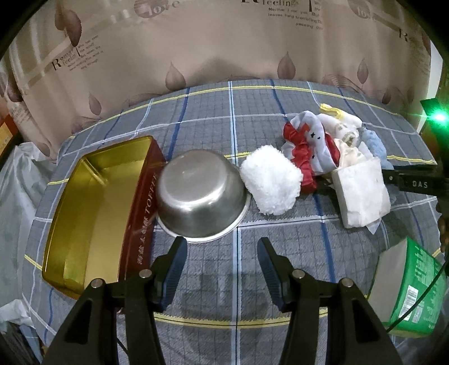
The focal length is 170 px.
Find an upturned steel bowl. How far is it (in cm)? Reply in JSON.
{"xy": [201, 196], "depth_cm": 17.4}
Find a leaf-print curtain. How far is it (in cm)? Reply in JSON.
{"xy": [224, 48], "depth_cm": 29.3}
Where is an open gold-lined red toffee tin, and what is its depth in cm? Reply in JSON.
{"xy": [95, 216], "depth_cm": 22.3}
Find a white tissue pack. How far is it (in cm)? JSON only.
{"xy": [361, 191], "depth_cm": 14.5}
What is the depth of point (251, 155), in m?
0.185
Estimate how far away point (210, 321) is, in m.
0.138
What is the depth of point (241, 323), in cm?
13.4
